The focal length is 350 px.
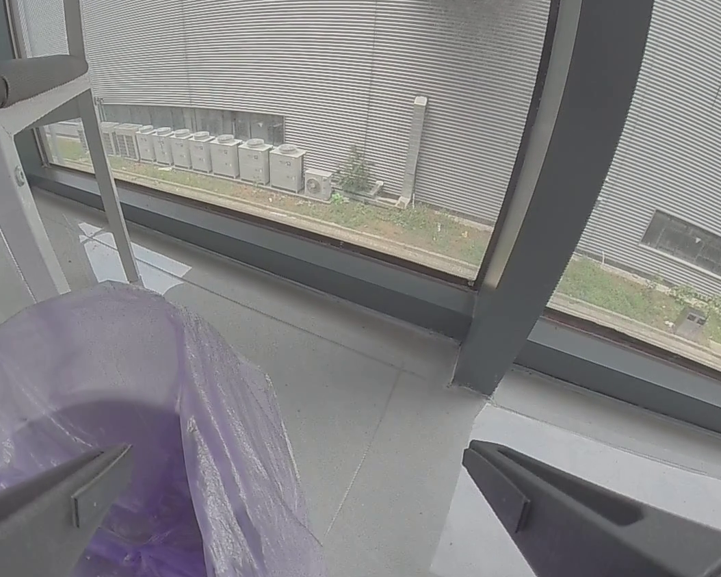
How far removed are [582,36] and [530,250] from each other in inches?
8.70

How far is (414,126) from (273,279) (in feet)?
1.25

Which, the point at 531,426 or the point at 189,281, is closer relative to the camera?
the point at 531,426

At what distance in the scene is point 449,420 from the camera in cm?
49.1

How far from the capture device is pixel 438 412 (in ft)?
1.64

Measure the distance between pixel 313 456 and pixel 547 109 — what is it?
495 millimetres

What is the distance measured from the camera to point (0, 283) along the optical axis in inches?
21.53

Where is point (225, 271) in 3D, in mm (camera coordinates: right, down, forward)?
(-271, -34, 678)

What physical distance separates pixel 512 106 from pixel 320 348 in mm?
458

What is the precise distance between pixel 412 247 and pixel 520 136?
25.8cm

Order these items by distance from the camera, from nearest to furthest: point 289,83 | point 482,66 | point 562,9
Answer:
point 562,9 → point 482,66 → point 289,83

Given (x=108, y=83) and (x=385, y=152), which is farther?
(x=108, y=83)

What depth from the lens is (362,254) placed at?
0.66m

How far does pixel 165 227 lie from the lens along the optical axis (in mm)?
729

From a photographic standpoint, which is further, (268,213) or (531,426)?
(268,213)

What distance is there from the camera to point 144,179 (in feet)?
2.59

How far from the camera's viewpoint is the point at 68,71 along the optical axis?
26.8cm

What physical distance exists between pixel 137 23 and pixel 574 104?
81.2 centimetres

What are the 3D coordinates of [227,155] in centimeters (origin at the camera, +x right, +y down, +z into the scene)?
(-26.9, -27.6, 66.6)

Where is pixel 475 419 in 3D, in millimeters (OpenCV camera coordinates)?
(169, 187, 497)

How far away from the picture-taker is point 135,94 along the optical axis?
64.9 cm

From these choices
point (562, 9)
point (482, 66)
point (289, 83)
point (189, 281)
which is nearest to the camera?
point (562, 9)

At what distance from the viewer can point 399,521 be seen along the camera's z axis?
37.7cm
